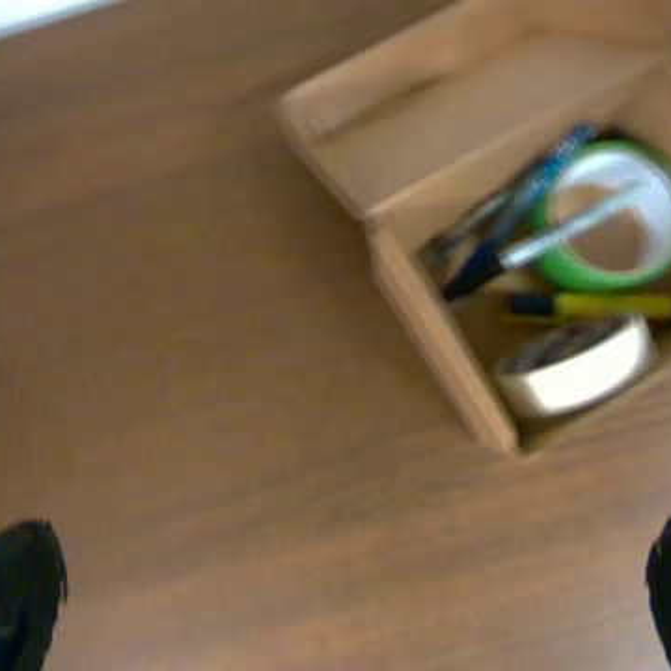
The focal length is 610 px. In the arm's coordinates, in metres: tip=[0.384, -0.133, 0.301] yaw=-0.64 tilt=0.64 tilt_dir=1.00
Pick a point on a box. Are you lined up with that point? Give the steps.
Box: pixel (416, 114)
Spot straight below the gripper: (386, 472)
Offset right in the image ≈ 0.019 m
Offset up in the image ≈ 0.232 m
Image right, in the arm's axes = (cos(yaw), sin(yaw)) = (cos(-0.64), sin(-0.64)) = (0.802, -0.597)
Image up, in the arm's axes = (-sin(yaw), cos(yaw)) = (0.597, 0.802)
Move = offset right × image right + offset up × image up = 0.019 × (0.802, -0.597) + 0.232 × (0.597, 0.802) = (0.154, 0.175) m
Goal = tip + move = (0.384, -0.133) + (0.154, 0.175) = (0.538, 0.042) m
Distance to move = √(0.154² + 0.175²) = 0.233 m
Lined up (within 0.02 m)? 0.233 ≥ 0.02, so no
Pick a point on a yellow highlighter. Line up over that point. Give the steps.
Yellow highlighter: pixel (558, 308)
Spot straight below the gripper: (386, 472)
Offset right in the image ≈ 0.111 m
Offset up in the image ≈ 0.106 m
Image right, in the arm's axes = (cos(yaw), sin(yaw)) = (cos(-0.64), sin(-0.64)) = (0.802, -0.597)
Image up, in the arm's axes = (-sin(yaw), cos(yaw)) = (0.597, 0.802)
Move = offset right × image right + offset up × image up = 0.111 × (0.802, -0.597) + 0.106 × (0.597, 0.802) = (0.152, 0.019) m
Goal = tip + move = (0.384, -0.133) + (0.152, 0.019) = (0.536, -0.114) m
Distance to move = √(0.152² + 0.019²) = 0.153 m
Lined up before moving (within 0.02 m)? 0.153 ≥ 0.02, so no
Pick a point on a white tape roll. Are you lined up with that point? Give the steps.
White tape roll: pixel (582, 362)
Spot straight below the gripper: (386, 472)
Offset right in the image ≈ 0.104 m
Offset up in the image ≈ 0.061 m
Image right, in the arm's axes = (cos(yaw), sin(yaw)) = (cos(-0.64), sin(-0.64)) = (0.802, -0.597)
Image up, in the arm's axes = (-sin(yaw), cos(yaw)) = (0.597, 0.802)
Move = offset right × image right + offset up × image up = 0.104 × (0.802, -0.597) + 0.061 × (0.597, 0.802) = (0.120, -0.013) m
Goal = tip + move = (0.384, -0.133) + (0.120, -0.013) = (0.504, -0.146) m
Distance to move = √(0.120² + (-0.013)²) = 0.121 m
Lined up (within 0.02 m)? 0.121 ≥ 0.02, so no
